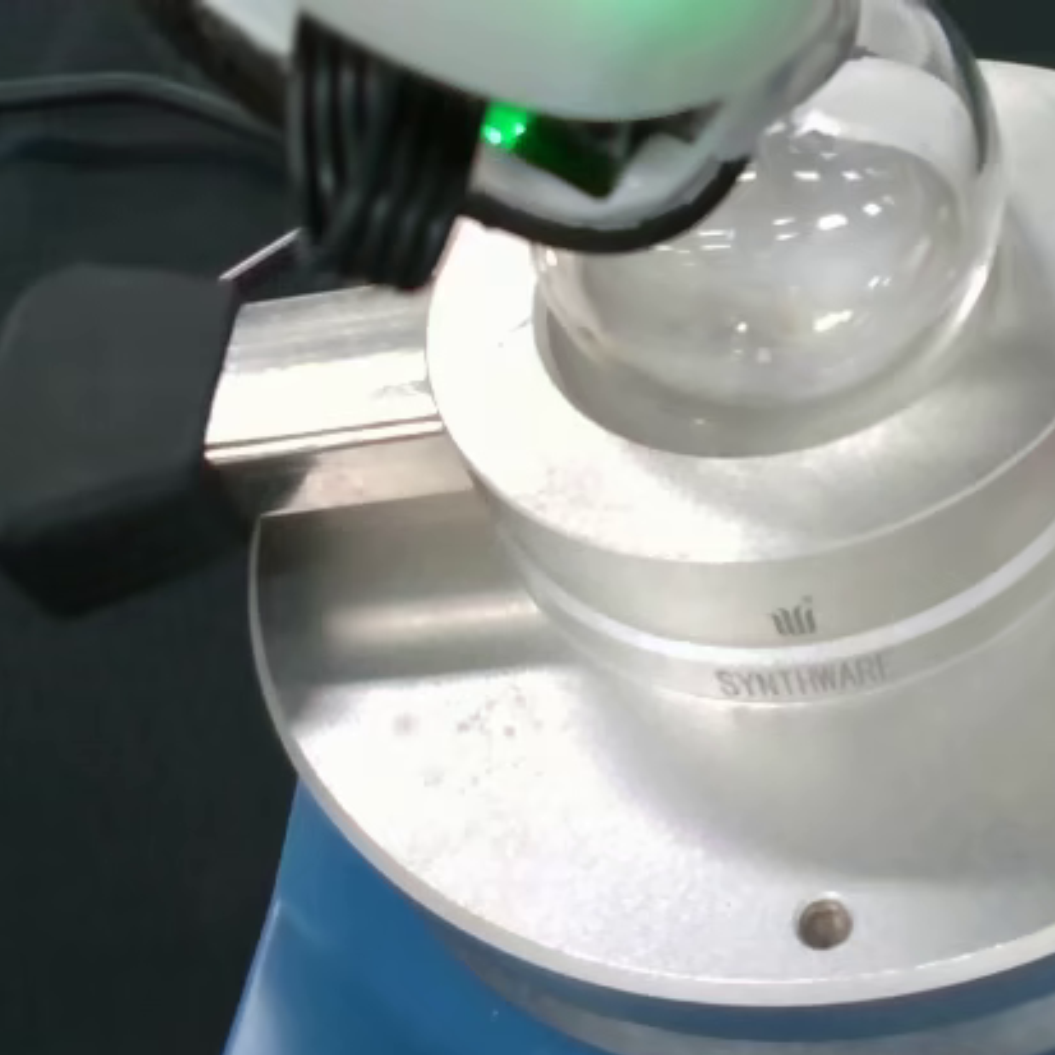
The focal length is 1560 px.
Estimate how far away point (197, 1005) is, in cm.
26.4
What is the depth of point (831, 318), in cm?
16.0
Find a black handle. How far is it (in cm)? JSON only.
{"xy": [80, 484], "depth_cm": 17.5}
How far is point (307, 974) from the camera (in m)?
0.199
